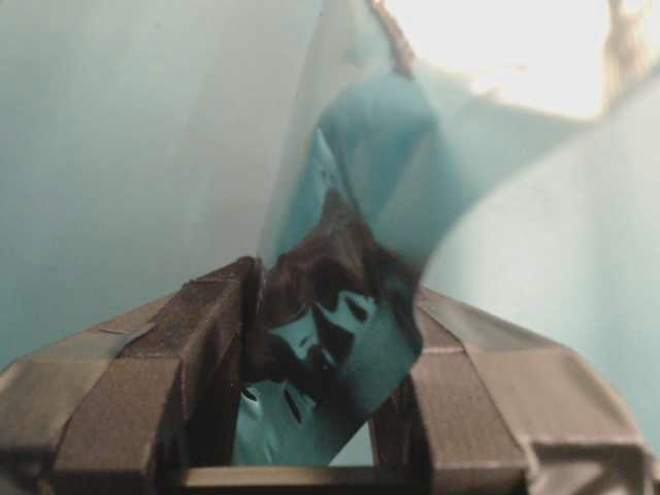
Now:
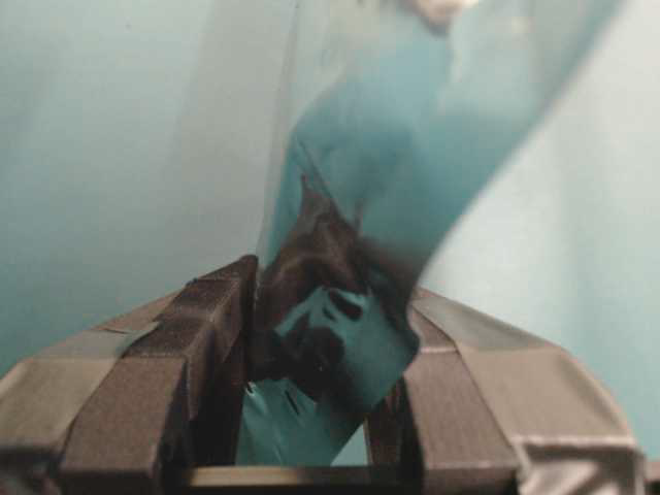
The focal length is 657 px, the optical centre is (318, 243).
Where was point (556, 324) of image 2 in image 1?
[572, 327]
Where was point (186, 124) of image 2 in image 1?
[199, 125]
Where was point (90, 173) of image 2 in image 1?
[103, 174]
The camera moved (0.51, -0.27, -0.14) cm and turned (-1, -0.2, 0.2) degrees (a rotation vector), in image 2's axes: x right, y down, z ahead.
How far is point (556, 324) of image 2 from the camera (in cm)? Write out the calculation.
Match in image 1: (572, 327)
Lens distortion: small
With the camera's turn undone = (572, 327) rotated by (1, 0.2, -0.2) degrees = (574, 315)
Parallax in x = 574 - 556 = 18 px
Pixels from centre = 574 - 318 = 256 px
Depth = (focal length * move right - pixels from centre * move ahead) / parallax = (657 * 0.51 - 256 * (-0.14)) / 18 = (335.07 - (-35.84)) / 18 = 370.91 / 18 = 20.6 cm
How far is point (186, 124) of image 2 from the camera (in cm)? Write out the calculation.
Match in image 1: (199, 125)
Lens distortion: small
With the camera's turn undone = (199, 125) rotated by (1, 0.2, -0.2) degrees = (201, 114)
Parallax in x = 201 - 186 = 15 px
Pixels from centre = 201 - 318 = -117 px
Depth = (focal length * move right - pixels from centre * move ahead) / parallax = (657 * 0.51 - (-117) * (-0.14)) / 15 = (335.07 - 16.38) / 15 = 318.69 / 15 = 21.2 cm
